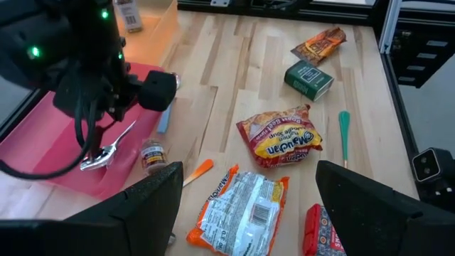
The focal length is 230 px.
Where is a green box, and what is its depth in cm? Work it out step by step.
Location: (307, 79)
Opposite edges: (299, 92), (315, 67)
Size in the image = √((315 - 299)² + (92 - 67)²) = 30 px
Real size ≈ 6.1 cm
Distance from the camera = focal length × real size / size in the image = 230 × 6.1 / 30 = 46.8 cm
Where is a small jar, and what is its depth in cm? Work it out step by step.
Location: (153, 159)
Opposite edges: (141, 158), (165, 153)
Size in the image = √((165 - 141)² + (158 - 153)²) = 25 px
Real size ≈ 3.7 cm
Distance from the camera = focal length × real size / size in the image = 230 × 3.7 / 25 = 34.0 cm
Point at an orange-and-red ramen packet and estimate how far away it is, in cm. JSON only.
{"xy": [315, 50], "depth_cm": 54.1}
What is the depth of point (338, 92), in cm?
48.4
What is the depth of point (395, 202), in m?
0.065
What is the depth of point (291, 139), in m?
0.373
